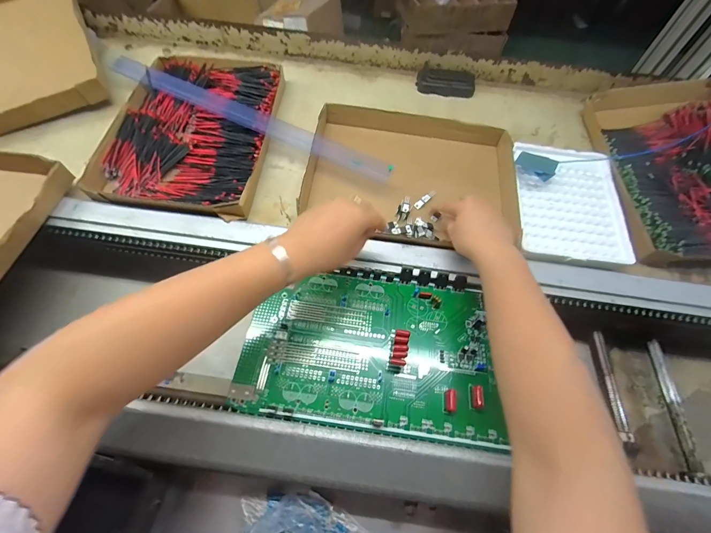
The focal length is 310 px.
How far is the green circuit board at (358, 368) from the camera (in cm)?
36.3
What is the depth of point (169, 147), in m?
0.483
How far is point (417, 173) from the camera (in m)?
0.455
